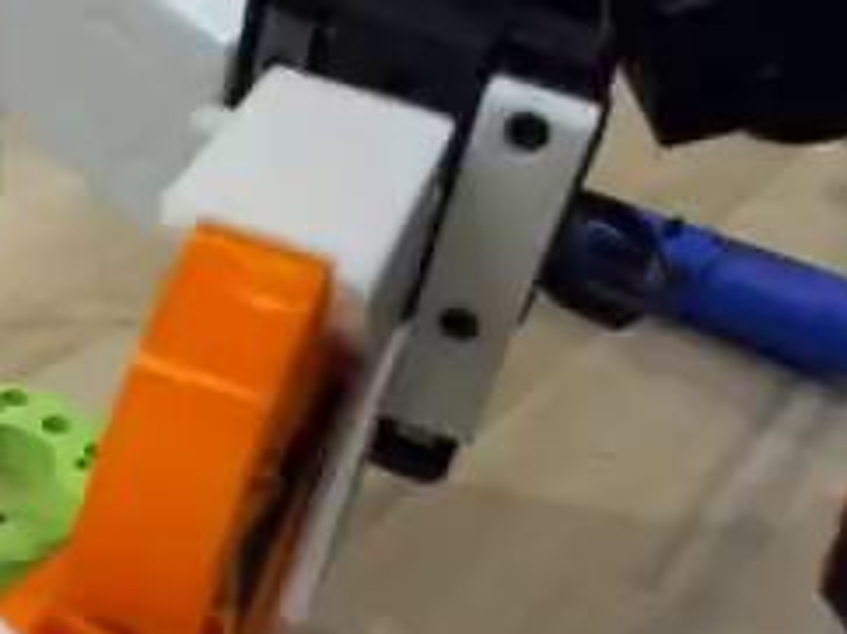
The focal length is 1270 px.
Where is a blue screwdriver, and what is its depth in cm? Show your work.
Location: (638, 264)
Edges: (734, 341), (765, 248)
Apparent span = sqrt((765 - 734)^2 + (341 - 248)^2) = 98 px
True span ≈ 4.5 cm
Depth = focal length * true span / apparent span = 1270 * 4.5 / 98 = 58.3 cm
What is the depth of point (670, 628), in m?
0.441
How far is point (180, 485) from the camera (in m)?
0.131
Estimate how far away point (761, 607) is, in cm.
46.1
